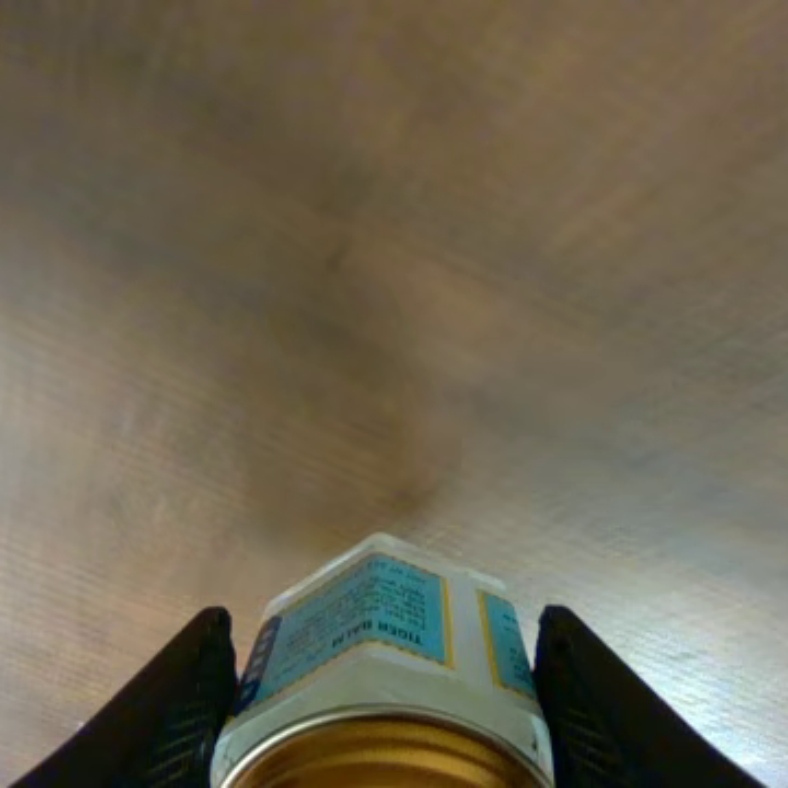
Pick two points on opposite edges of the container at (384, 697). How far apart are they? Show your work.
True span: about 3.5 cm
Edges: (248, 661), (526, 661)
Span in the image = 526 - 248 = 278 px
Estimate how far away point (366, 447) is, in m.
0.135
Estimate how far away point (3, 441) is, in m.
0.132
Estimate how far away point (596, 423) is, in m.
0.136
